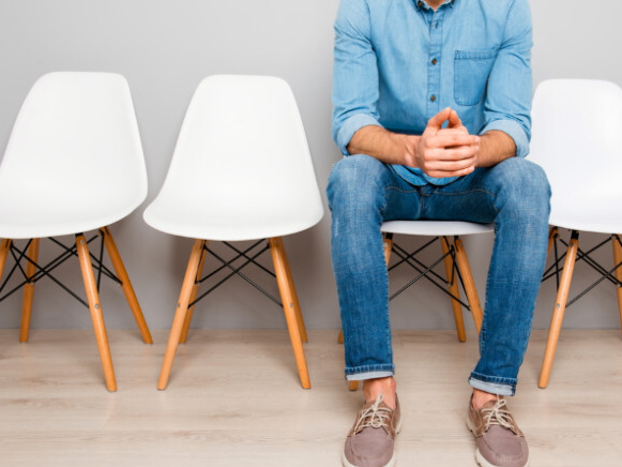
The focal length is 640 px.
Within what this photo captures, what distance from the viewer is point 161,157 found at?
2.07 m

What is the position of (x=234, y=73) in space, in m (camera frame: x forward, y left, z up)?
(2.03, 0.24, 0.50)

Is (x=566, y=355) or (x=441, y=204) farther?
(x=566, y=355)

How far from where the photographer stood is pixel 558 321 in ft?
5.35

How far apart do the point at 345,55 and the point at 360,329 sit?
0.68 meters

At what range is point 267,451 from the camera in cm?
135

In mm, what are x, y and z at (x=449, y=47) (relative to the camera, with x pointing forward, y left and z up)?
(1564, -339, 456)

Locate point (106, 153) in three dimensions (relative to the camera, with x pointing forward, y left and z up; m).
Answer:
(1.94, 0.60, 0.23)

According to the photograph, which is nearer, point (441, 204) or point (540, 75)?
point (441, 204)

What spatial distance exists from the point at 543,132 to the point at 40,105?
149 cm

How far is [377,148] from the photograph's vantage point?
143 centimetres

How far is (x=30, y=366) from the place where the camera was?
5.95 feet

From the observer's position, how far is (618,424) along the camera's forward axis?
1.43 meters

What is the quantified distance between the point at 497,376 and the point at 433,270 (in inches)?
29.9

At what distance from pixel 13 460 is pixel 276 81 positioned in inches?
46.8

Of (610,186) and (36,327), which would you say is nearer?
(610,186)

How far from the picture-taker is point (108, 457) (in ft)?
4.37

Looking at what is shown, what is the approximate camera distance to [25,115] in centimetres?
193

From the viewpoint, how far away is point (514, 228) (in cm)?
131

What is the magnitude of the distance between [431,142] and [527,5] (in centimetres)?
59

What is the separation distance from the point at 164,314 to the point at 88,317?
248 millimetres
